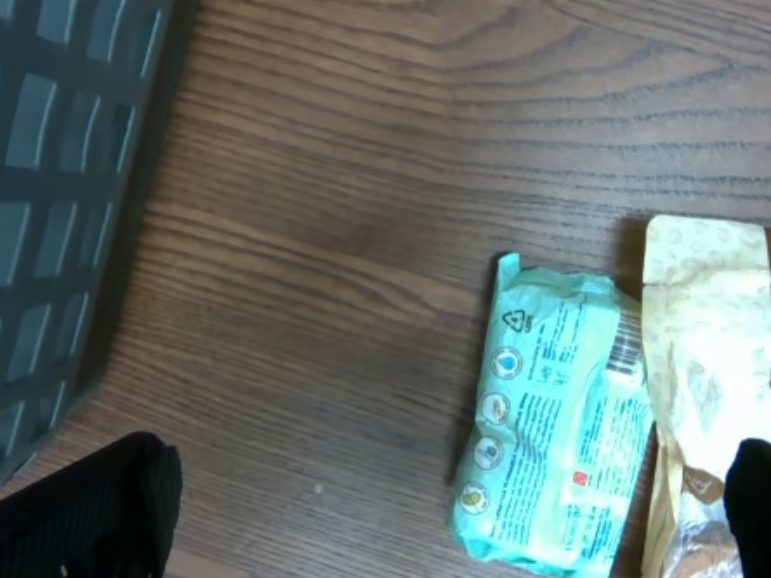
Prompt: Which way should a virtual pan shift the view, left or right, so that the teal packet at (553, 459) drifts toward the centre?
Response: right

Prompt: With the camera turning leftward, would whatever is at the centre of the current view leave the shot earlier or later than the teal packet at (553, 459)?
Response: later

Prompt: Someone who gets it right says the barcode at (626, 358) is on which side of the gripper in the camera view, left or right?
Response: right

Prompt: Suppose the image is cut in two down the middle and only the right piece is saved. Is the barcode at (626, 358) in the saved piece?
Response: yes

